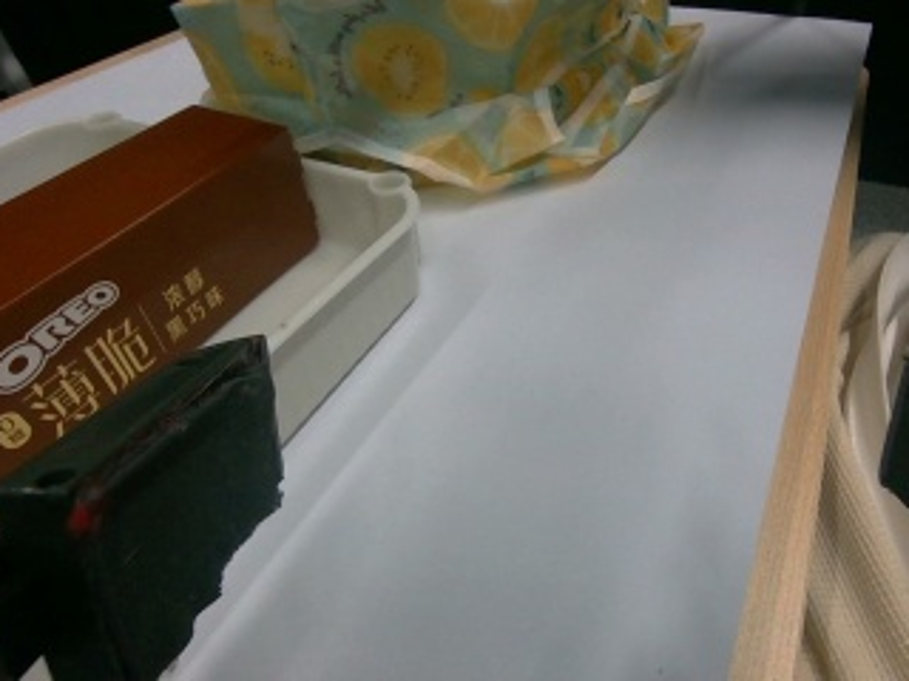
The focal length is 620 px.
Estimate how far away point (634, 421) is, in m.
0.20
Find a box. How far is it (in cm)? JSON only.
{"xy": [106, 270], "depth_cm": 18.2}
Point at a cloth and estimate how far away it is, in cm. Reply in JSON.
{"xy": [447, 69], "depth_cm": 28.3}
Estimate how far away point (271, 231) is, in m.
0.24
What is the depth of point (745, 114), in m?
0.35
